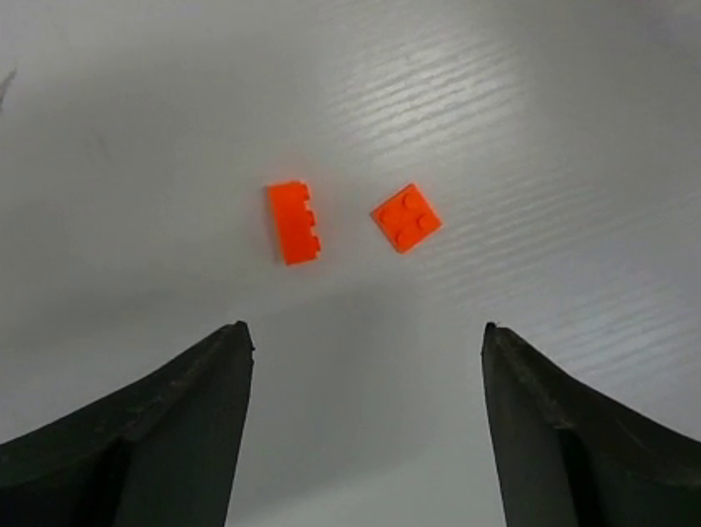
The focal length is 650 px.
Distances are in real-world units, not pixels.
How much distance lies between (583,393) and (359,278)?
0.11 m

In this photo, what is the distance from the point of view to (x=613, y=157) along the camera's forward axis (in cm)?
20.3

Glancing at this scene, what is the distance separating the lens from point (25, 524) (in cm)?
6.2

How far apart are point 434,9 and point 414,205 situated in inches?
2.29

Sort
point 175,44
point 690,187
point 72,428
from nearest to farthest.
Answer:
point 72,428 → point 175,44 → point 690,187

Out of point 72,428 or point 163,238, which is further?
point 163,238

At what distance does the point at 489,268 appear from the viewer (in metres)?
0.21

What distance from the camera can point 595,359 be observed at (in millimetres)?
217

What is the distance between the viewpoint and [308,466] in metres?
0.22

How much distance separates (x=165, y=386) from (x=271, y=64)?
114mm

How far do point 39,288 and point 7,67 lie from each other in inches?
2.48

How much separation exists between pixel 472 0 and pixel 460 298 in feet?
0.30

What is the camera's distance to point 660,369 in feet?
0.72

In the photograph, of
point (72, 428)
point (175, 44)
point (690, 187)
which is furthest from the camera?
point (690, 187)

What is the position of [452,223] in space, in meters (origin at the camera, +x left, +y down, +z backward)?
(-0.032, -0.013, -0.204)

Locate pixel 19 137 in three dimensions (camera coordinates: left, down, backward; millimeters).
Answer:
(93, -36, -189)

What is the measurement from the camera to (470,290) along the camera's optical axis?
0.21 metres

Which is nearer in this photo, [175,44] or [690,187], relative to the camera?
[175,44]

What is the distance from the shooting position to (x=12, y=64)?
185 millimetres

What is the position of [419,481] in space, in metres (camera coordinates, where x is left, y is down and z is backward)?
(-0.024, 0.074, -0.221)

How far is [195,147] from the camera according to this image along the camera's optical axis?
0.19 m

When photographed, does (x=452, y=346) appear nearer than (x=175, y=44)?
No

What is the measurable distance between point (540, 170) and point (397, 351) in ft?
0.24
